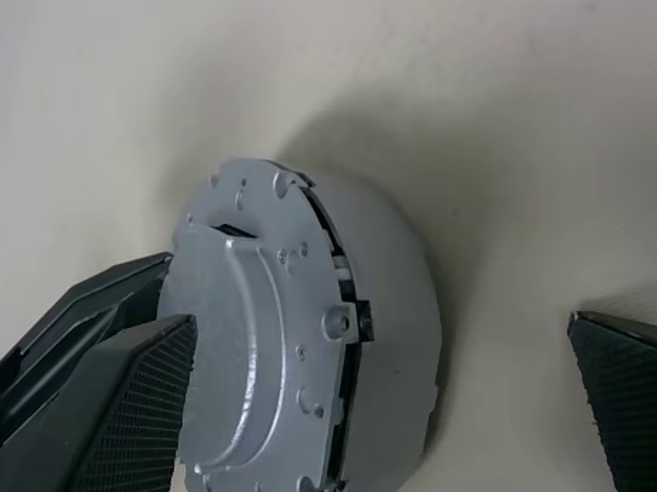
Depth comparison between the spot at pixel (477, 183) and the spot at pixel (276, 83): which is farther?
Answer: That's the spot at pixel (276, 83).
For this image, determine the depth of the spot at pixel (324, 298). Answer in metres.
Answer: Its depth is about 0.101 metres.
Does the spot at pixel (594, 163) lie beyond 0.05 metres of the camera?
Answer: yes
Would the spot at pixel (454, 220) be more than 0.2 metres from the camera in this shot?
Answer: no
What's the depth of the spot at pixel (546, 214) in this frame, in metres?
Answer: The camera is 0.106 metres from the spot at pixel (546, 214).
